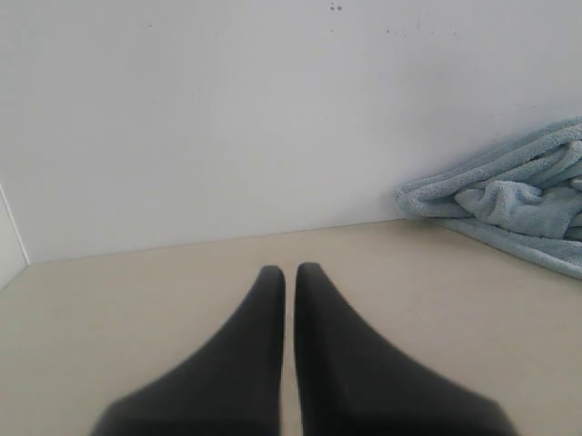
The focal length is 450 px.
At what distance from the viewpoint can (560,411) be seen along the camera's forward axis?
346 millimetres

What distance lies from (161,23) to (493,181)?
1.646 feet

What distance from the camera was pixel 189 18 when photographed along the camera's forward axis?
1.971 feet

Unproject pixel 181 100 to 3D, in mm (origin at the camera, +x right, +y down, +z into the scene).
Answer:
(-154, -139, 640)

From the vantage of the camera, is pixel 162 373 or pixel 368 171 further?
pixel 368 171

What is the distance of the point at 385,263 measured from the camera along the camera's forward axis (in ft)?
1.926

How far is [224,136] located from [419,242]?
12.59 inches

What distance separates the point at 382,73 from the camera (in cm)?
62.6

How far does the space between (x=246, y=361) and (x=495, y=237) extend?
60.2 cm

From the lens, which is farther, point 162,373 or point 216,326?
point 216,326

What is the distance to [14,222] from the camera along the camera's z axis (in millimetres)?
712

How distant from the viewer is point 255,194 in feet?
2.275

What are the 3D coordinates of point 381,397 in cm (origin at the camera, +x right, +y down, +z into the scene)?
(1.2, 2.6, 5.8)

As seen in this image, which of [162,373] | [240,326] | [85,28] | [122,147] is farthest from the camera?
[122,147]

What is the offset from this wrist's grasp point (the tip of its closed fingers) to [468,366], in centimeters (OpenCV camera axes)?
(15.8, 11.8, 28.1)

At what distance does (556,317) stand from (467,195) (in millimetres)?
225

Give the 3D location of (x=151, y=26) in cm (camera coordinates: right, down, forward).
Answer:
(-18.5, -23.0, 60.5)

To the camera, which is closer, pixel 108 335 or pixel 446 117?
pixel 108 335

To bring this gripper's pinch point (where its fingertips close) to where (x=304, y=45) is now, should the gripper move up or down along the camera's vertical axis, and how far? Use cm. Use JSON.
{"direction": "up", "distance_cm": 24.0}

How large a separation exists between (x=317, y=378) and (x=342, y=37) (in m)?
0.595

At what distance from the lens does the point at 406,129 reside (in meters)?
0.654

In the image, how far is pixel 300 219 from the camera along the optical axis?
0.708m

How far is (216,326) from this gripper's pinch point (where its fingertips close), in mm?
406

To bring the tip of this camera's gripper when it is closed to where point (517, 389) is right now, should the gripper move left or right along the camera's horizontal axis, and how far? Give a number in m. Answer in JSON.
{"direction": "right", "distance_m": 0.186}

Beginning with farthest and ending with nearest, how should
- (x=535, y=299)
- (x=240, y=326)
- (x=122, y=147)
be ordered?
(x=122, y=147) → (x=535, y=299) → (x=240, y=326)

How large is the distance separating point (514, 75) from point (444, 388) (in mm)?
663

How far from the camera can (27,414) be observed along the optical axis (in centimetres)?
41.0
